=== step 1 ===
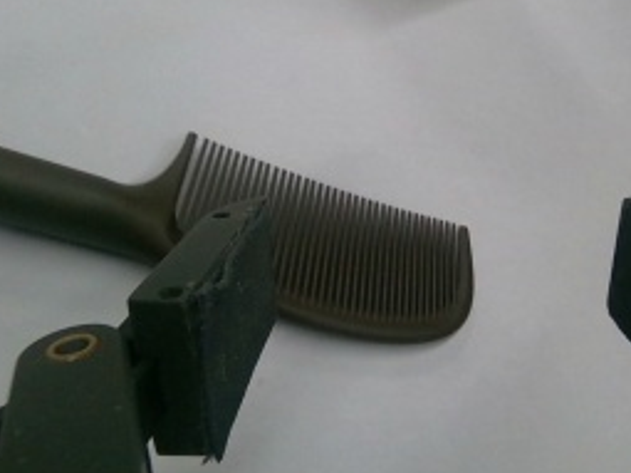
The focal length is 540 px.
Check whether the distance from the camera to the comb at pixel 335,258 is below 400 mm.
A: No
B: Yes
B
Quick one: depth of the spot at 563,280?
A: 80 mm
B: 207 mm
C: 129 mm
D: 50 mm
B
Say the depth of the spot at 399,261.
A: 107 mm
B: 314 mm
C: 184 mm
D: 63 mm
C
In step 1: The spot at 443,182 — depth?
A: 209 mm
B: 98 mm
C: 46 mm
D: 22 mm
A
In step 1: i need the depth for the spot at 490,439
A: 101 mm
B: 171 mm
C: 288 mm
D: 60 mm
B
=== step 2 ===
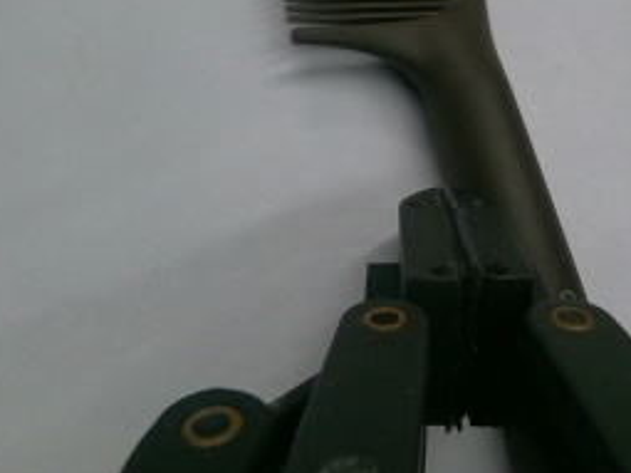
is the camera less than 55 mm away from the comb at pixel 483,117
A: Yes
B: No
B
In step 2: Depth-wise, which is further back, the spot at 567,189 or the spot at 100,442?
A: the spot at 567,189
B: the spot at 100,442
A
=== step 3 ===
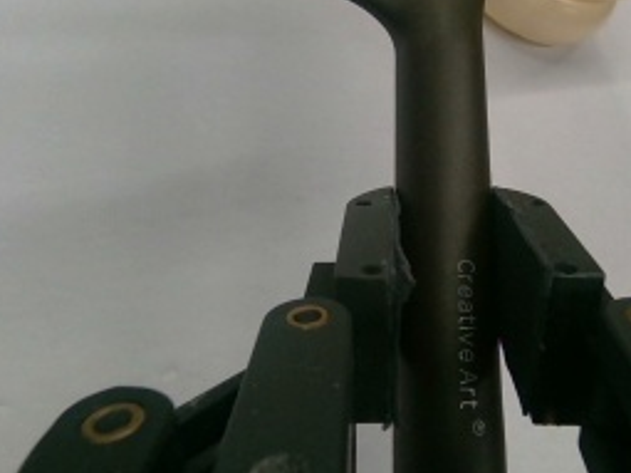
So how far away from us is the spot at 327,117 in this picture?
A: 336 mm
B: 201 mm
B
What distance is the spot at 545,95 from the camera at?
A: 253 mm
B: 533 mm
A
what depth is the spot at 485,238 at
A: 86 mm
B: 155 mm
A
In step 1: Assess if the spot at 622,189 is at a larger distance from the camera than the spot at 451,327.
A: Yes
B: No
A
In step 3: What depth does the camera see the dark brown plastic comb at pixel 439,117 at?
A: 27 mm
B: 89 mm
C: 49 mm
B
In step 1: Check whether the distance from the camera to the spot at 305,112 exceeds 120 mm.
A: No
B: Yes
B
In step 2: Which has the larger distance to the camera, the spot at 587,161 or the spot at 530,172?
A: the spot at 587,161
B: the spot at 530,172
A
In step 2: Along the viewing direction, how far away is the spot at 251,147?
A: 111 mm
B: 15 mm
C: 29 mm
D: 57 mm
A
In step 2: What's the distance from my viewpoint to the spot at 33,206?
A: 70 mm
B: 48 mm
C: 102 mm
C
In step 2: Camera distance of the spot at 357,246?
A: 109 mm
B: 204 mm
A
